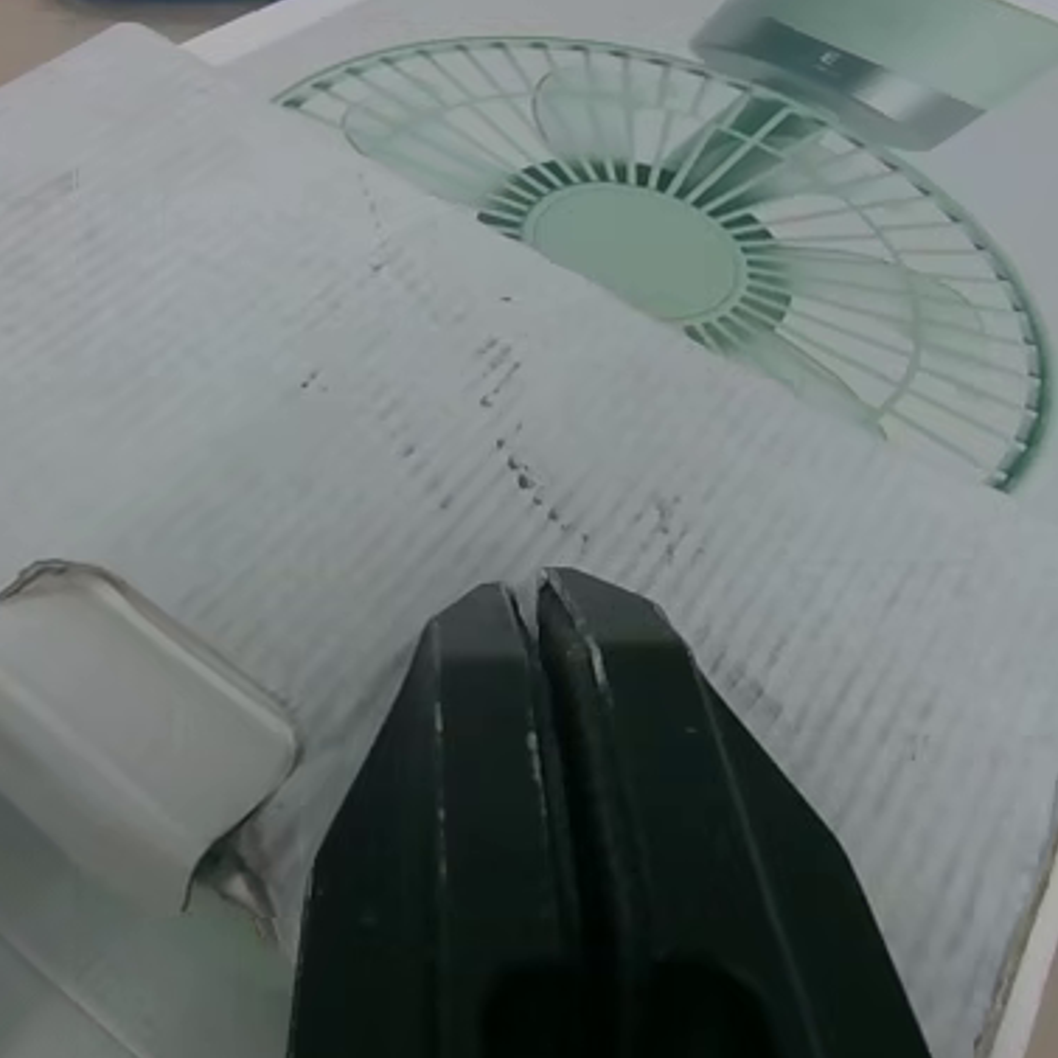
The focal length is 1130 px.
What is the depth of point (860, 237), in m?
0.16
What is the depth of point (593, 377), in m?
0.13
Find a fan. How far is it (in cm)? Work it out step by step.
Pixel: (674, 183)
Edges: (426, 42), (1046, 388)
Span in the image = sqrt((1046 - 426)**2 + (388 - 42)**2) = 710 px
Physical span ~ 10.5 cm
Depth = focal length * physical span / span in the image = 1130 * 10.5 / 710 = 16.7 cm
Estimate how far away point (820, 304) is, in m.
0.15
